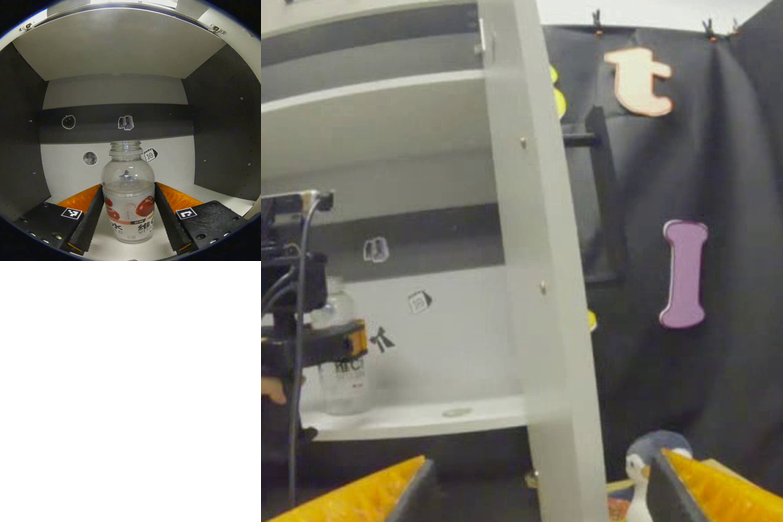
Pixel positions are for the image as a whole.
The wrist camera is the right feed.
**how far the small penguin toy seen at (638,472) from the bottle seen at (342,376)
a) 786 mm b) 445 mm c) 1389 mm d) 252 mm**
b) 445 mm

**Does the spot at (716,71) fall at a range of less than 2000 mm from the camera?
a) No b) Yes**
b) Yes

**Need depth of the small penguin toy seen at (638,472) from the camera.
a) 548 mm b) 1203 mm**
a) 548 mm

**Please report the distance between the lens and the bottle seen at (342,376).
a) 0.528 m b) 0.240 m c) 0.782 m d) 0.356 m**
a) 0.528 m

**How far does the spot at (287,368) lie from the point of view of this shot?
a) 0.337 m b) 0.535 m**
a) 0.337 m

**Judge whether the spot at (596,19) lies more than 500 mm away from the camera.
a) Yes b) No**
a) Yes

